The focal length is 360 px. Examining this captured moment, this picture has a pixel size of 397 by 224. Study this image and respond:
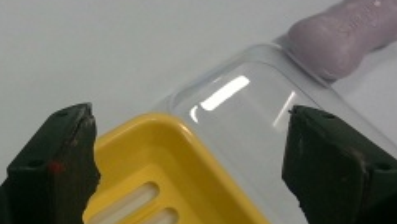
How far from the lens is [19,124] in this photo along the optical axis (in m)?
0.209

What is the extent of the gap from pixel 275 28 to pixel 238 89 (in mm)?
69

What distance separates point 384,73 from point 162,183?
0.182 m

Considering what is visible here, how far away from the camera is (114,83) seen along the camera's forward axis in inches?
9.22

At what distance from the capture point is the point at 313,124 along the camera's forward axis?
95 millimetres

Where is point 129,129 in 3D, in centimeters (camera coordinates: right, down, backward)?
(-3.5, 0.9, -17.8)

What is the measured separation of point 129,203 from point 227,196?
0.177 ft

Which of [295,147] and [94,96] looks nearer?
[295,147]

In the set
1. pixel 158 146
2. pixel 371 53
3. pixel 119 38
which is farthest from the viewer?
pixel 371 53

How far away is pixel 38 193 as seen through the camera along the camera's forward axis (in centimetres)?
6.8

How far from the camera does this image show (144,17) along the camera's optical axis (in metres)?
0.271

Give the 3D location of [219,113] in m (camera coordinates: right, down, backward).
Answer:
(0.013, 0.001, -0.233)

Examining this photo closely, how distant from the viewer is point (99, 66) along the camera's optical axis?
240 millimetres

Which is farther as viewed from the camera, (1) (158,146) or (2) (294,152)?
(1) (158,146)

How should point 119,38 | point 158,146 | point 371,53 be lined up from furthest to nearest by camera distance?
point 371,53 → point 119,38 → point 158,146

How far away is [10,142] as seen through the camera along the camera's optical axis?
201 millimetres

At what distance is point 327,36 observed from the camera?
240 millimetres

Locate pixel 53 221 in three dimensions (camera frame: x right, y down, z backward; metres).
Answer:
(-0.030, 0.022, -0.070)

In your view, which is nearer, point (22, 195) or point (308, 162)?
point (22, 195)

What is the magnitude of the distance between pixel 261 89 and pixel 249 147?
0.150ft

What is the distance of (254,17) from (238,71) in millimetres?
58

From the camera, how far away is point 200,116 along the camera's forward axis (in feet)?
0.751
